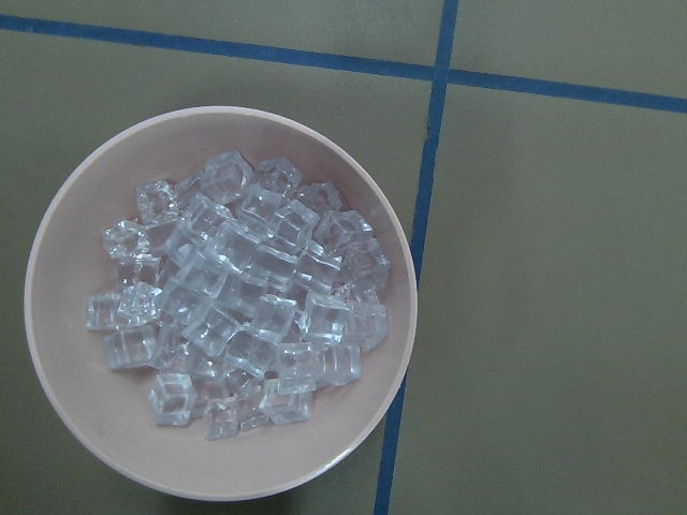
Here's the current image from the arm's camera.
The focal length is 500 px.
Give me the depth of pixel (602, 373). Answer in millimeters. 346
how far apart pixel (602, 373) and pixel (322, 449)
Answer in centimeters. 21
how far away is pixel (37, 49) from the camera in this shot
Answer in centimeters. 35
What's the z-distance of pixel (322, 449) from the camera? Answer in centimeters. 27
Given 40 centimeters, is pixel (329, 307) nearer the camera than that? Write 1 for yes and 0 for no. 1
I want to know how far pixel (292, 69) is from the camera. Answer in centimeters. 35
